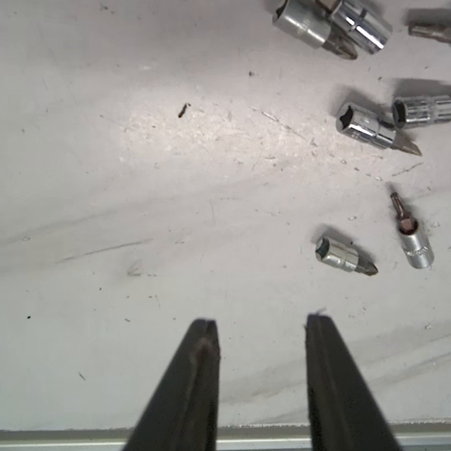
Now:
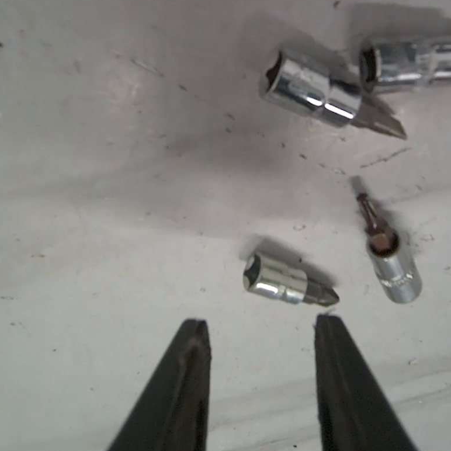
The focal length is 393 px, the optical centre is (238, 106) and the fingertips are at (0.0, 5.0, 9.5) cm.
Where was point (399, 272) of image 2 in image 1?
[419, 246]
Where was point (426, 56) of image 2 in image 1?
[432, 107]
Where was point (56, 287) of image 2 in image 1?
[186, 266]
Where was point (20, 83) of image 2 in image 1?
[195, 127]
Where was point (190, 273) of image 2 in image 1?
[277, 253]
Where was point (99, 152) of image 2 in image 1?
[233, 169]
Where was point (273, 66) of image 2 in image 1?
[344, 114]
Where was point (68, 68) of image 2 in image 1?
[224, 117]
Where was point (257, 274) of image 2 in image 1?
[327, 250]
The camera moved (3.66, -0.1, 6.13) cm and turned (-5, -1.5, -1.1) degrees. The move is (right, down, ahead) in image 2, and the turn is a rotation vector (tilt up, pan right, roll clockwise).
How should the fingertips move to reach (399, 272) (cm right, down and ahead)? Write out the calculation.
In image 1: (419, 246)
Lens distortion: small
Without the rotation = (419, 246) rotated by (5, 1.5, 1.1) degrees = (424, 213)
Parallax in y = 213 - 272 = -59 px
Pixels from centre = 213 - 106 = 107 px
Depth = (focal length * move down - pixels from centre * move ahead) / parallax = (393 * (-0.1) - 107 * 6.13) / (-59) = (-39.3 - 655.91) / (-59) = -695.21 / (-59) = 11.8 cm
Right of the camera ~ 4.8 cm
Down from the camera ~ 4.7 cm
Offset = (right, down, depth) - fingertips = (4.8, 4.7, 11.8) - (0.0, 5.0, 9.5) = (4.8, -0.3, 2.3) cm
Between the fingers? no
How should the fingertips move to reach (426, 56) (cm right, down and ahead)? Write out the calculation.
In image 1: (432, 107)
Lens distortion: small, but non-square pixels can throw off triangulation
Depth by eye ~ 8.9 cm
Right of the camera = (x - centre x) * depth / focal length = (426 - 238) * 8.9 / 393 = 4.3 cm
Down from the camera = (y - centre y) * depth / focal length = (56 - 106) * 8.9 / 393 = -1.1 cm
Offset = (right, down, depth) - fingertips = (4.3, -1.1, 8.9) - (0.0, 5.0, 9.5) = (4.3, -6.1, -0.6) cm
Between the fingers? no
